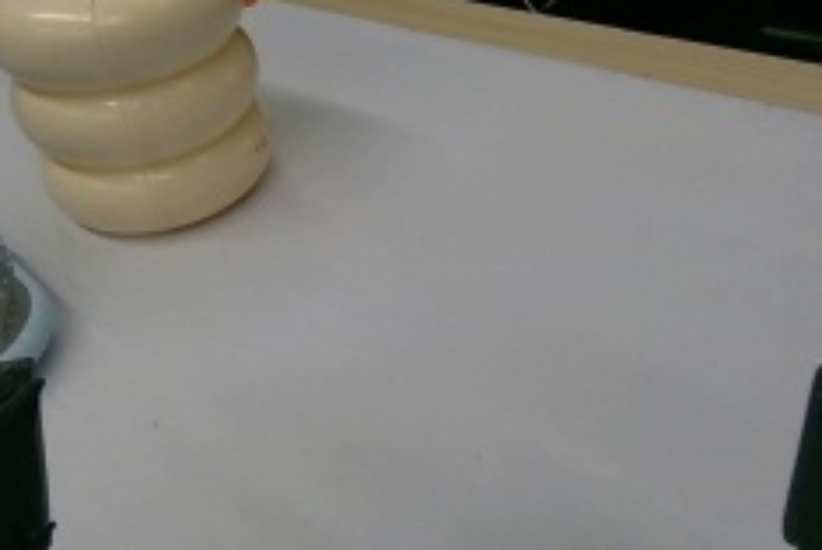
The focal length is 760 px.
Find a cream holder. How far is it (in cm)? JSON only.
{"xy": [113, 36], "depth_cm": 26.4}
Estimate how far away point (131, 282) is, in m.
0.30
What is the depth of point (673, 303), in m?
0.26
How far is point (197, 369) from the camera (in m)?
0.26
